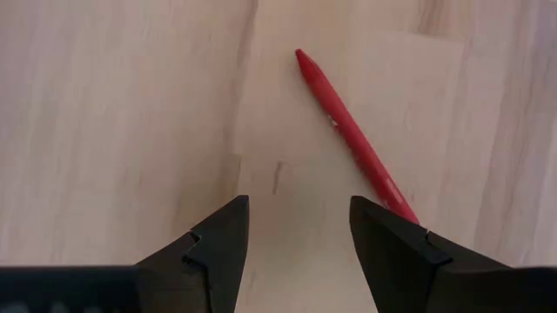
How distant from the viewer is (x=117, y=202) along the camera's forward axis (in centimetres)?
11.8

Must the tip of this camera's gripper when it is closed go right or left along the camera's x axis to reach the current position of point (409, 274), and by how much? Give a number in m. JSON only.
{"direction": "right", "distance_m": 0.022}

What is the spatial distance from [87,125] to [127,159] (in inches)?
0.87

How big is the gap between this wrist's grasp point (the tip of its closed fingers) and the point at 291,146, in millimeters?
27

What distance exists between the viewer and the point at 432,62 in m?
0.12

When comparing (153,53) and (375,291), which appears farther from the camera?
(153,53)

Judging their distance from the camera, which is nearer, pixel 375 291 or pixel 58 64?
pixel 375 291

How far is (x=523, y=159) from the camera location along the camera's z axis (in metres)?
0.12

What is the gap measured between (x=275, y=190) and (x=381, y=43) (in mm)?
79

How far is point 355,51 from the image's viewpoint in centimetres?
12.2

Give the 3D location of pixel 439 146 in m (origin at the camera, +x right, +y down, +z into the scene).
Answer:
(0.072, -0.005, 0.124)

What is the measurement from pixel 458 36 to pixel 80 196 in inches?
6.98

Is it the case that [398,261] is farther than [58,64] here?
No

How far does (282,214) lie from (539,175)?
11.6 cm

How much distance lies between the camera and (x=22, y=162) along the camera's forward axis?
0.382 ft

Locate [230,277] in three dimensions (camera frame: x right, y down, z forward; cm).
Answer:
(-1.3, 3.3, 7.7)

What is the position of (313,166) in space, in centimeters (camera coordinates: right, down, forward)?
(1.6, 0.4, 12.1)

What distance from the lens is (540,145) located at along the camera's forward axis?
0.412ft

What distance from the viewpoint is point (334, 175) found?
0.12 m

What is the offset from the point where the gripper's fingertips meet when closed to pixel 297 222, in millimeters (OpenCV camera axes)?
(-2, 9, 12)

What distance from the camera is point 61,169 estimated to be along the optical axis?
0.384 feet

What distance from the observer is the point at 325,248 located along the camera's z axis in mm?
121

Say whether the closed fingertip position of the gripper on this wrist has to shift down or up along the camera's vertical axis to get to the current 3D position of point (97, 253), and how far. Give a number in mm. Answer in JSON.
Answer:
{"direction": "down", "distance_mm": 22}

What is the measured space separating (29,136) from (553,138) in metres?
0.23

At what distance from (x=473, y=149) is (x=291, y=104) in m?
0.08
